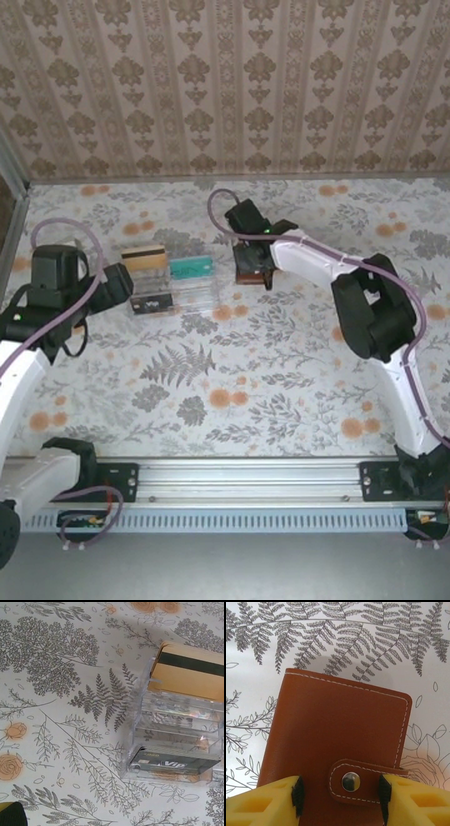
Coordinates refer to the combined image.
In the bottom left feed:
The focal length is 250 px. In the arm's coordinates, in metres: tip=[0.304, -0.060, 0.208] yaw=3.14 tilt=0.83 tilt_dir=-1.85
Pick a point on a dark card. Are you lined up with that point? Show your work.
Dark card: at (173, 764)
Where the gripper would land if it went straight down: (95, 810)
Error right in the image ≈ 0.079 m
Error up in the image ≈ 0.046 m
Image right, in the arm's axes = (cos(yaw), sin(yaw)) = (cos(3.14), sin(3.14)) = (-1.000, 0.002)
Image up, in the arm's axes = (-sin(yaw), cos(yaw)) = (-0.002, -1.000)
Move = error right * image right + error up * image up = 0.079 * (-1.000, 0.002) + 0.046 * (-0.002, -1.000) = (-0.079, -0.046) m
New position = tip + move = (0.304, -0.060) + (-0.079, -0.046) = (0.225, -0.106) m
Length of the move = sqrt((-0.079)^2 + (-0.046)^2) = 0.091 m
Lined up (within 0.02 m)? 0.091 >= 0.02, so no
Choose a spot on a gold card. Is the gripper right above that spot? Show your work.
Gold card: at (202, 671)
Where the gripper would land if it went straight down: (95, 810)
Error right in the image ≈ 0.081 m
Error up in the image ≈ 0.119 m
Image right, in the arm's axes = (cos(yaw), sin(yaw)) = (cos(3.14), sin(3.14)) = (-1.000, 0.002)
Image up, in the arm's axes = (-sin(yaw), cos(yaw)) = (-0.002, -1.000)
Move = error right * image right + error up * image up = 0.081 * (-1.000, 0.002) + 0.119 * (-0.002, -1.000) = (-0.081, -0.119) m
New position = tip + move = (0.304, -0.060) + (-0.081, -0.119) = (0.223, -0.179) m
Length of the move = sqrt((-0.081)^2 + (-0.119)^2) = 0.144 m
Lined up (within 0.02 m)? 0.144 >= 0.02, so no
